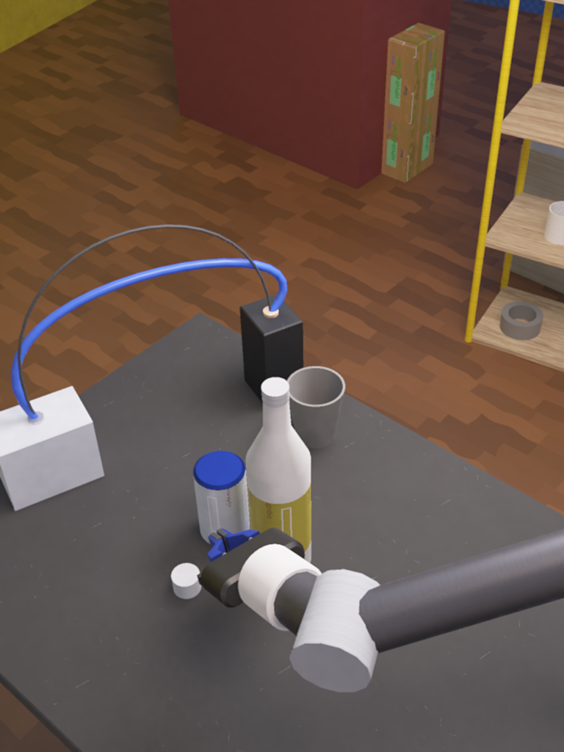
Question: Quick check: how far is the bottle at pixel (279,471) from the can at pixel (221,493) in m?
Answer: 0.12 metres

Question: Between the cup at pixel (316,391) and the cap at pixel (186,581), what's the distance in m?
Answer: 0.35 metres

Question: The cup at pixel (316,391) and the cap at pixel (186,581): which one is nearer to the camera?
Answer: The cap

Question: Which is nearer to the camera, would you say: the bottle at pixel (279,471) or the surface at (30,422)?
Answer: The bottle at pixel (279,471)

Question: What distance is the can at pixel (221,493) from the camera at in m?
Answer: 1.20 metres

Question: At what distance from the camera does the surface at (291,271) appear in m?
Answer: 2.93 metres

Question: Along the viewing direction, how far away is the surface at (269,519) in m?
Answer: 1.15 metres

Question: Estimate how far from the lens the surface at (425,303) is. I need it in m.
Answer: 2.80 metres

